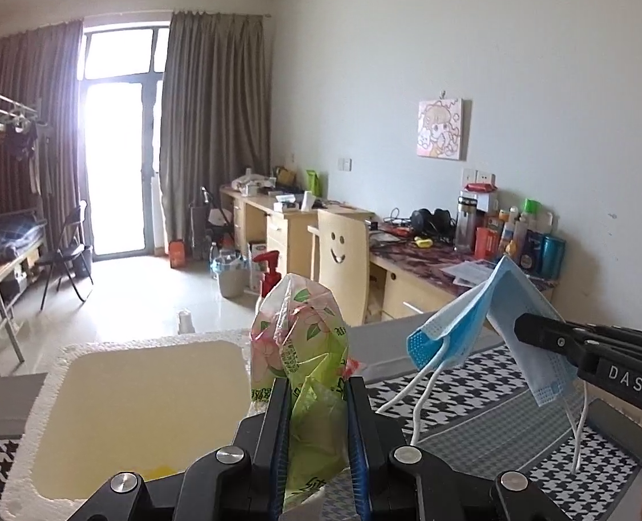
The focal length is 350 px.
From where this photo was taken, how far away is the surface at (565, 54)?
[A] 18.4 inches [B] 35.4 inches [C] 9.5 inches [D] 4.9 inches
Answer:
B
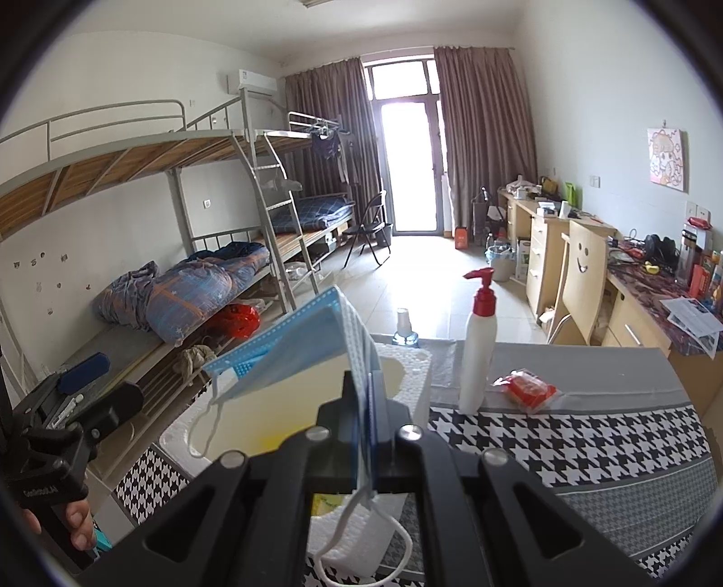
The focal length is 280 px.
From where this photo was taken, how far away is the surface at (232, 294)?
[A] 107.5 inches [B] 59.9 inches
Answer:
B
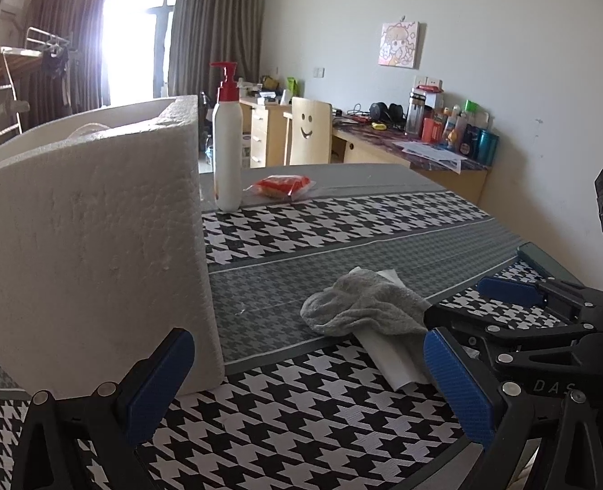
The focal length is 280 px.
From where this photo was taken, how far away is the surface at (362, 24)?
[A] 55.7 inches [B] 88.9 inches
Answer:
A
